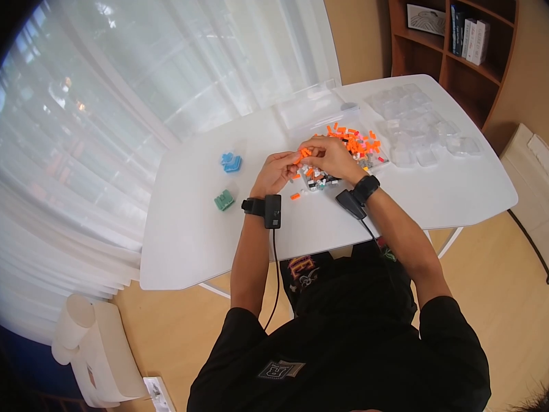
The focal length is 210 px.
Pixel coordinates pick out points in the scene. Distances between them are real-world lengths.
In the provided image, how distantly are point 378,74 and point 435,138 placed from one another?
1.118m

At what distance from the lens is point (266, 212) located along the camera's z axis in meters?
0.433

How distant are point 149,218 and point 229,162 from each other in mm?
371

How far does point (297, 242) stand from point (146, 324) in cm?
165.0

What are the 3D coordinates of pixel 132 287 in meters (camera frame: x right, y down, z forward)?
(-1.282, 0.720, 1.458)

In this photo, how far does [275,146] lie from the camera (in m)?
0.620

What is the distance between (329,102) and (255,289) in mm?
640

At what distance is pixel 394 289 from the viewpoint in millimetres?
419

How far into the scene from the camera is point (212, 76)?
1.852m

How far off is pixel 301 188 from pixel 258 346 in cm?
36.7

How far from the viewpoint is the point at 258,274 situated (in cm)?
42.8

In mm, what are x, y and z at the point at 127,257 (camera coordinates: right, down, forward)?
(-1448, 496, 1642)

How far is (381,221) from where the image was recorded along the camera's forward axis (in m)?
0.371

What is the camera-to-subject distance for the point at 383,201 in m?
0.363

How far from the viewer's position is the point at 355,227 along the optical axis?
1.423 feet

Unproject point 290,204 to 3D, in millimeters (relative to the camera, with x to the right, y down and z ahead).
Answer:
(38, -3, 510)

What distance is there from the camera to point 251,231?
0.441 metres

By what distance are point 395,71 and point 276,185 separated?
4.624 ft
